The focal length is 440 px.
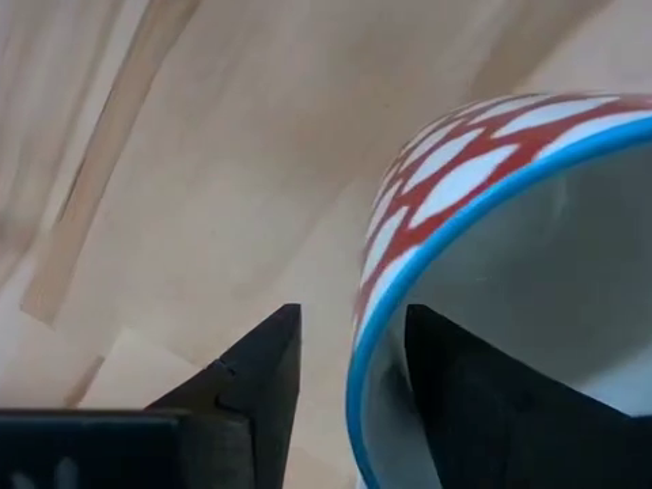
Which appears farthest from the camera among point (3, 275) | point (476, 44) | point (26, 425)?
point (3, 275)

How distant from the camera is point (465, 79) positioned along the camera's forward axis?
144 millimetres

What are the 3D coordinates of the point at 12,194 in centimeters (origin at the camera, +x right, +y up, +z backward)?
(-12.5, 2.0, -17.2)

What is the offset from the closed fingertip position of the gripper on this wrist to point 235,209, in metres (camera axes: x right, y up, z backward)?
(-0.043, 0.033, -0.058)

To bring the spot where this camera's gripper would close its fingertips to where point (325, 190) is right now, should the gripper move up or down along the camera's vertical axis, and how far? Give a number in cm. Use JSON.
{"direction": "up", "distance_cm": 4.0}

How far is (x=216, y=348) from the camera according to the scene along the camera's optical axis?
194 millimetres

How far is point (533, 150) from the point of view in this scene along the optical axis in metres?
0.06

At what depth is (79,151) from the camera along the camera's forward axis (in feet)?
0.54

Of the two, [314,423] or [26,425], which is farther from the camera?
[314,423]

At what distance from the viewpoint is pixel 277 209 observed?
167 mm

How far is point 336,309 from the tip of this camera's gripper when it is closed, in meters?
0.07

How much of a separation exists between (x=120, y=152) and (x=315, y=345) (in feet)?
0.36

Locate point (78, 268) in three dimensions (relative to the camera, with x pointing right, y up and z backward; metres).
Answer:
(-0.105, -0.010, -0.183)

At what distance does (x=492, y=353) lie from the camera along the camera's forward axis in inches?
3.02

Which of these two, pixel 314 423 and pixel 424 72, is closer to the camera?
pixel 424 72

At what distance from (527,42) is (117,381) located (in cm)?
21.8

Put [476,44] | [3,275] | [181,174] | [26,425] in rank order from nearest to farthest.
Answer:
[26,425] < [476,44] < [181,174] < [3,275]

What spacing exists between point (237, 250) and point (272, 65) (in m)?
0.07

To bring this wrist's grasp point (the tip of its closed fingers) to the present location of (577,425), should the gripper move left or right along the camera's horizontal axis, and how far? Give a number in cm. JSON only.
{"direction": "right", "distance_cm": 2.0}

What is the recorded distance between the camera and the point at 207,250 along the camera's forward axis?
0.18 m

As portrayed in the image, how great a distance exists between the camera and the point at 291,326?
0.09 meters

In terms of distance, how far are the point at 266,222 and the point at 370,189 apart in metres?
0.04

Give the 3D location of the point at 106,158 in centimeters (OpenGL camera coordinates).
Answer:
(-8.3, 3.2, -16.4)

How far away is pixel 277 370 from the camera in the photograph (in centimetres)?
7.0

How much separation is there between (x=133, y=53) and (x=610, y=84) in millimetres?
158

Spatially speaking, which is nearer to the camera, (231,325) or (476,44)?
(476,44)

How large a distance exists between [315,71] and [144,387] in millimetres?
162
